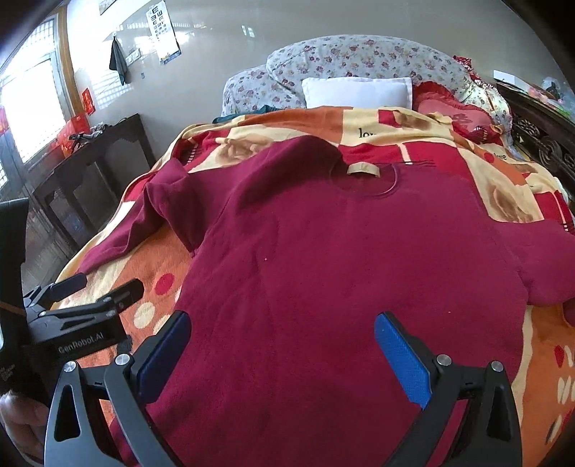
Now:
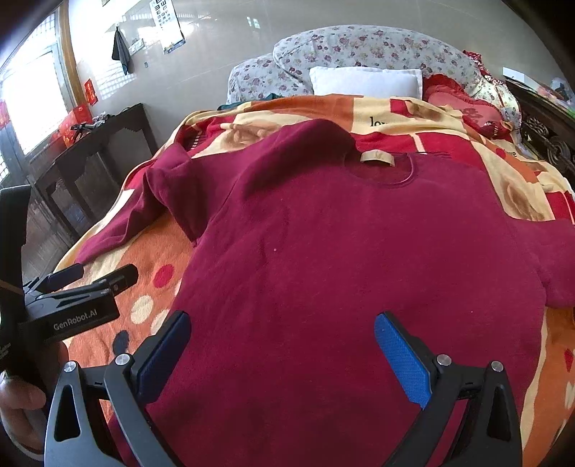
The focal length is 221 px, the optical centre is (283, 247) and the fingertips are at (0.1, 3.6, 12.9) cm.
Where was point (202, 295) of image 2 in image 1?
[200, 301]
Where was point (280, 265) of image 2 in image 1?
[271, 272]
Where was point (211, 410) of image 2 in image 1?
[210, 407]
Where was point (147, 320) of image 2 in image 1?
[149, 325]
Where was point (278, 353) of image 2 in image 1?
[271, 351]
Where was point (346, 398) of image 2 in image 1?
[336, 393]
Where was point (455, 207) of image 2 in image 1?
[435, 215]
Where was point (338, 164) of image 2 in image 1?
[325, 177]
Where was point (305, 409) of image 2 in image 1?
[298, 404]
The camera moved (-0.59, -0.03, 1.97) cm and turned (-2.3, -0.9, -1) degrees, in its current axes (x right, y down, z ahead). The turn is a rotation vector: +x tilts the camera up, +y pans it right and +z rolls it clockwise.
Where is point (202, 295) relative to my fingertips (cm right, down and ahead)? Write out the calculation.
Match in image 1: (200, 301)
Lens distortion: small
Corrected for the turn = (200, 301) rotated by (2.3, 0.9, 1) degrees = (204, 290)
Parallax in y = 290 - 295 = -5 px, too small to triangulate
Estimated depth ~ 19.2 cm
Right of the camera ~ -7.5 cm
Down from the camera ~ 4.4 cm
Offset = (right, down, depth) - fingertips = (-7.5, 4.4, 19.2) - (0.1, 3.6, 12.9) = (-7.6, 0.8, 6.3) cm
Would closing now pinch that exact spot? no
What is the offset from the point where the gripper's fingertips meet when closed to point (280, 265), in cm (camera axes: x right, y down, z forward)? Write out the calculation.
Match in image 1: (271, 272)
Lens distortion: small
Corrected for the turn = (271, 272) rotated by (2.3, 0.9, 1) degrees = (274, 263)
Parallax in x = 274 - 280 = -6 px, too small to triangulate
Estimated depth ~ 19.3 cm
Right of the camera = (x - centre x) * depth / focal length = (280 - 283) * 19.3 / 221 = -0.3 cm
Down from the camera = (y - centre y) * depth / focal length = (265 - 247) * 19.3 / 221 = 1.6 cm
Offset = (right, down, depth) - fingertips = (-0.3, 1.6, 19.3) - (0.1, 3.6, 12.9) = (-0.4, -2.0, 6.4) cm
Would closing now pinch that exact spot? no
